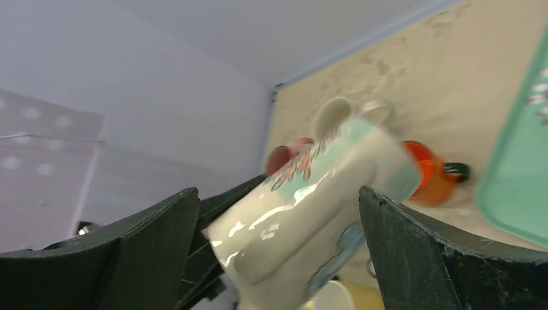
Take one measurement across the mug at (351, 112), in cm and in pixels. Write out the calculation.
Real size ≈ 14.1 cm
Endpoints: (312, 122), (391, 103)
Apparent size = √((391 - 312)² + (122 - 103)²) = 81 px
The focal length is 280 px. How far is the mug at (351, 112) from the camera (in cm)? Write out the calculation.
Depth = focal length × real size / apparent size = 280 × 14.1 / 81 = 48.7 cm
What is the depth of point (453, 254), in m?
0.069
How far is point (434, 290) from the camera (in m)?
0.077
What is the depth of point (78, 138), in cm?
48.6
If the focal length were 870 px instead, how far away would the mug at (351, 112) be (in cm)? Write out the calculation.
Depth = focal length × real size / apparent size = 870 × 14.1 / 81 = 151.4 cm
